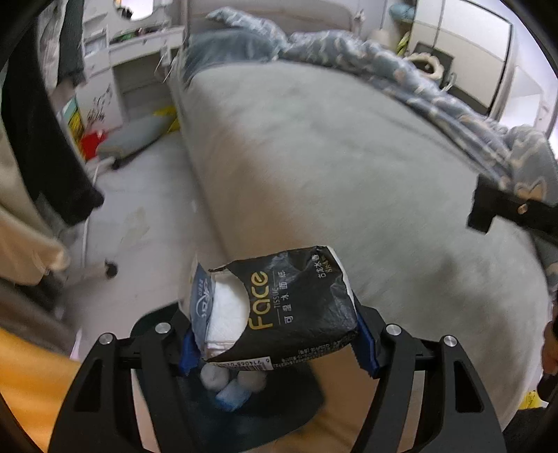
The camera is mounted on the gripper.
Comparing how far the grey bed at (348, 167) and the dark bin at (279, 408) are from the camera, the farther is the dark bin.
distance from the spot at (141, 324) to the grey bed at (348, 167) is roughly 330 millimeters
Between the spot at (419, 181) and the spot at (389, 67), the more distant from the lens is the spot at (389, 67).
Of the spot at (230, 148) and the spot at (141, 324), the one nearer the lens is the spot at (141, 324).
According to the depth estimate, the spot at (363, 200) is 189 millimeters from the camera.
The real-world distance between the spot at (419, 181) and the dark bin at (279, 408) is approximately 510 millimeters.
